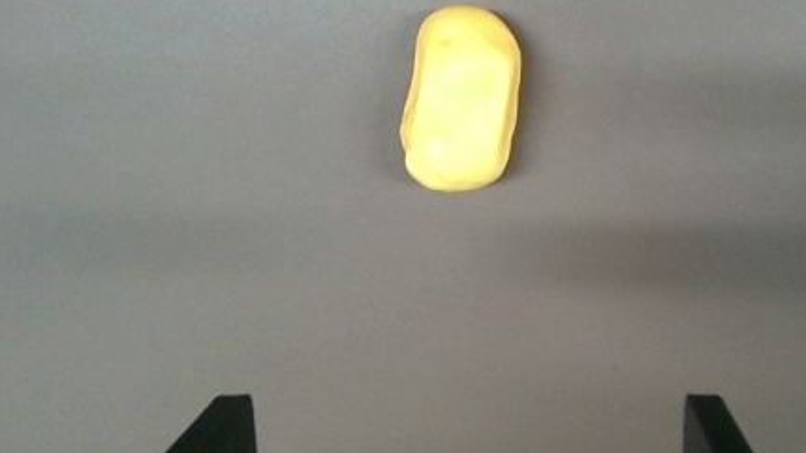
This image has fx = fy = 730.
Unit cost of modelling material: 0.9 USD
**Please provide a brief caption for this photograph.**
Yellow lump on a grey surface

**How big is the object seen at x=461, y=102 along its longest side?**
~9.0 centimetres

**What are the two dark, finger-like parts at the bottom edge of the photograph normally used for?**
Gripping and holding objects

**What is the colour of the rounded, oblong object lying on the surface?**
The object is yellow.

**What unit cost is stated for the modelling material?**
0.9 USD

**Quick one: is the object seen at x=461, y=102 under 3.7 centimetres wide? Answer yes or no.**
No

